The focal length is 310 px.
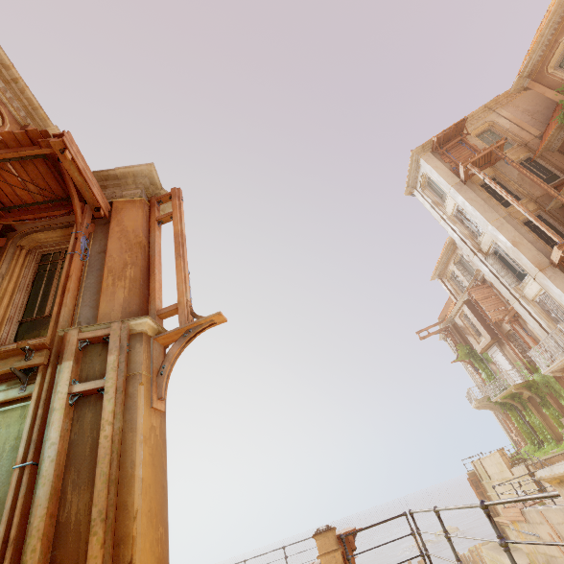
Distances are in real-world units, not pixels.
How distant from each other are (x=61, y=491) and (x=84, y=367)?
5.27ft

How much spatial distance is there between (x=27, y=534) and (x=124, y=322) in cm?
268

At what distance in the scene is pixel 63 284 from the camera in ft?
18.3

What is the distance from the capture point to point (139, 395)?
4.50 meters

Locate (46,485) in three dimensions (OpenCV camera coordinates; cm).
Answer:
(-266, 232, 353)

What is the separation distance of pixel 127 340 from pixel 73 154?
399 centimetres

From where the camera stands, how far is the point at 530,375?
2231cm

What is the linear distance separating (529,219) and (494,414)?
2372 centimetres

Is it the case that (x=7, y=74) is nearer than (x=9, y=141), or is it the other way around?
(x=9, y=141)

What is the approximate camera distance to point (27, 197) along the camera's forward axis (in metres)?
6.90

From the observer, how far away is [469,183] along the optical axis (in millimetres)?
19531

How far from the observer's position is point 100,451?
12.4 ft

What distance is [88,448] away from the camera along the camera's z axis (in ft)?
13.1

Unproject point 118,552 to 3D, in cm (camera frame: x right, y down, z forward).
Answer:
(-178, 297, 336)

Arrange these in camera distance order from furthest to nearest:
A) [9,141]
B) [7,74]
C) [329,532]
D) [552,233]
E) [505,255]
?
[505,255] > [552,233] > [7,74] > [329,532] > [9,141]

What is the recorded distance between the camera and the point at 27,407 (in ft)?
14.8

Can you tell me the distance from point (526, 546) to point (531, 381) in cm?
1264

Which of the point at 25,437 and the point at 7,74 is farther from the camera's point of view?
the point at 7,74

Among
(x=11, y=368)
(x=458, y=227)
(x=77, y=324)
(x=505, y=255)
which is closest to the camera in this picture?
(x=11, y=368)

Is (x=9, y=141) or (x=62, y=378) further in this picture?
(x=9, y=141)

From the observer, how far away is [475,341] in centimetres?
2732

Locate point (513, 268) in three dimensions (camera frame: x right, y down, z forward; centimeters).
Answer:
(1358, -79, 1753)

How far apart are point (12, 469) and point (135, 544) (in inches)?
77.8
